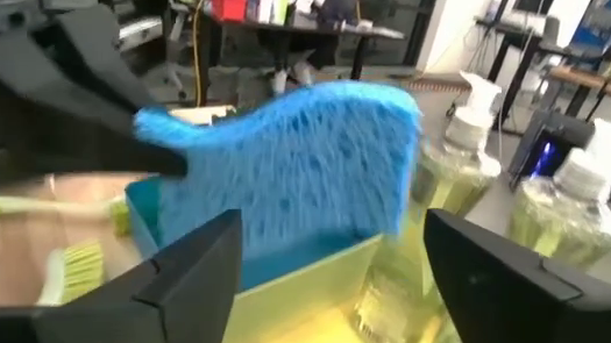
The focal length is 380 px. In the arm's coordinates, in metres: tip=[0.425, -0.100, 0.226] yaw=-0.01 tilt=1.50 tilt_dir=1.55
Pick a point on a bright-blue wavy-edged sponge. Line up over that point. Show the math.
Bright-blue wavy-edged sponge: at (297, 170)
Where the gripper would land: below the image
Gap right in the image ≈ -0.014 m
Gap up in the image ≈ 0.017 m
Image right, in the arm's axes = (cos(yaw), sin(yaw)) = (cos(-0.01), sin(-0.01)) = (1.000, -0.010)
Image up, in the arm's axes = (-sin(yaw), cos(yaw)) = (0.010, 1.000)
Move = gap right * image right + gap up * image up = -0.014 * (1.000, -0.010) + 0.017 * (0.010, 1.000) = (-0.014, 0.017) m
Goal = tip + move = (0.425, -0.100) + (-0.014, 0.017) = (0.411, -0.083) m
Distance to move = sqrt((-0.014)^2 + 0.017^2) = 0.022 m
Lined up to begin with (within 0.02 m)? 0.022 >= 0.02, so no
